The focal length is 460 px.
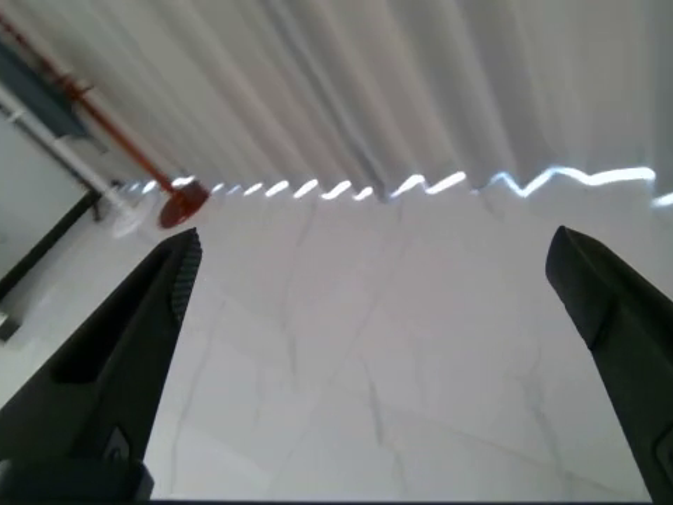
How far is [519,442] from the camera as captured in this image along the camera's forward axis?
37.96 inches

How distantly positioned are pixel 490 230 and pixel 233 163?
3.902 ft

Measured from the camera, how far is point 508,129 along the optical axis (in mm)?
1226

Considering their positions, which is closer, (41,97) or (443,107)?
(443,107)

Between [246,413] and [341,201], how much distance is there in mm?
865

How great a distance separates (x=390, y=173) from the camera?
1604 mm

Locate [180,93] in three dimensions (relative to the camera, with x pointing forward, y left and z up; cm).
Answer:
(178.6, 61.5, 62.8)

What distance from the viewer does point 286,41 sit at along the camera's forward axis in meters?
1.31

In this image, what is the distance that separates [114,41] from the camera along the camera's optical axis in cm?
170.0

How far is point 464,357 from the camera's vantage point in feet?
3.76

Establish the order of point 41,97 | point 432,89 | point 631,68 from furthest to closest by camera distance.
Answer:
1. point 41,97
2. point 432,89
3. point 631,68

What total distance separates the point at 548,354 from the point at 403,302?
16.99 inches

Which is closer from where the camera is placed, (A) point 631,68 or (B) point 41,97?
(A) point 631,68

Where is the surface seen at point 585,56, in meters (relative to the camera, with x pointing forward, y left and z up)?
(0.989, -0.546, 0.430)

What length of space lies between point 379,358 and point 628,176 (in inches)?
32.53

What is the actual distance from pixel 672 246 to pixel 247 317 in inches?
50.31

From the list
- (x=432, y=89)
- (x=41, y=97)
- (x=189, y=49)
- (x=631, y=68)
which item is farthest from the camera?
(x=41, y=97)

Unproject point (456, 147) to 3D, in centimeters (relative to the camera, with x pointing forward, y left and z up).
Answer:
(136.6, -36.1, 31.4)

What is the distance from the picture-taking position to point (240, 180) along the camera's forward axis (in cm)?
214.0

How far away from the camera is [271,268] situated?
1.75 m

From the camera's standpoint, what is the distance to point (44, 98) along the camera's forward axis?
1.98 meters

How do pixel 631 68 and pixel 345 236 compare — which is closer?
pixel 631 68

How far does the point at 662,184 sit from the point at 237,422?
132.5 cm
